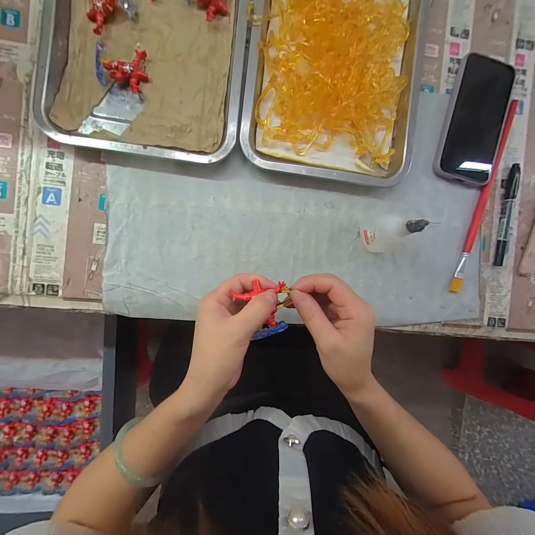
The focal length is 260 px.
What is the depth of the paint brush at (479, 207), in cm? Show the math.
Edge pixels: (512, 100), (454, 292)
Real span parallel to the image plane ≈ 26.8 cm
Span in the image = √((512 − 454)² + (292 − 100)²) = 201 px
Distance from the camera = focal length × real span ÷ span in the image = 260 × 26.8 ÷ 201 = 34.7 cm
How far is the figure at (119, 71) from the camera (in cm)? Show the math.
Edge pixels: (96, 76), (149, 76)
Real span parallel to the image plane ≈ 5.8 cm
Span in the image = 149 − 96 = 53 px
Distance from the camera = focal length × real span ÷ span in the image = 260 × 5.8 ÷ 53 = 28.5 cm
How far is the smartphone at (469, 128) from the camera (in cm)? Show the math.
Edge pixels: (490, 57), (457, 181)
Real span parallel to the image plane ≈ 17.0 cm
Span in the image = √((490 − 457)² + (181 − 57)²) = 128 px
Distance from the camera = focal length × real span ÷ span in the image = 260 × 17.0 ÷ 128 = 34.5 cm
